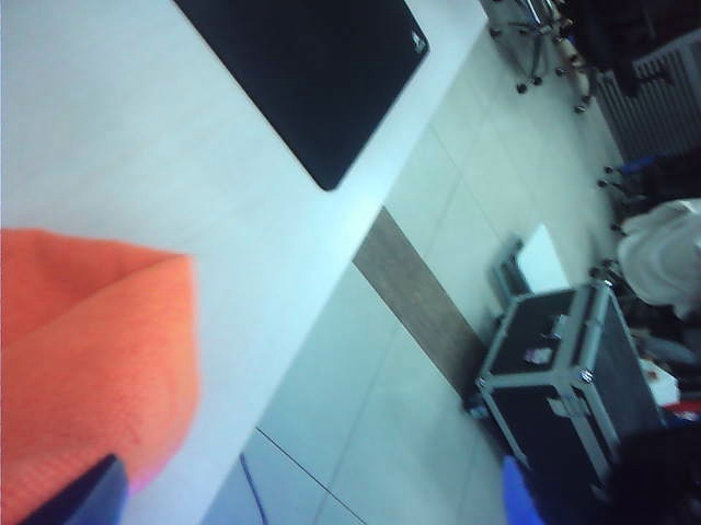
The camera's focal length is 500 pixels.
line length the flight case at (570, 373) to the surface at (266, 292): 156.6 cm.
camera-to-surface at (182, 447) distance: 28.1 cm.
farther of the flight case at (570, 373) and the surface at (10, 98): The flight case at (570, 373).
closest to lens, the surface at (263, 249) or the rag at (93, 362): The rag at (93, 362).
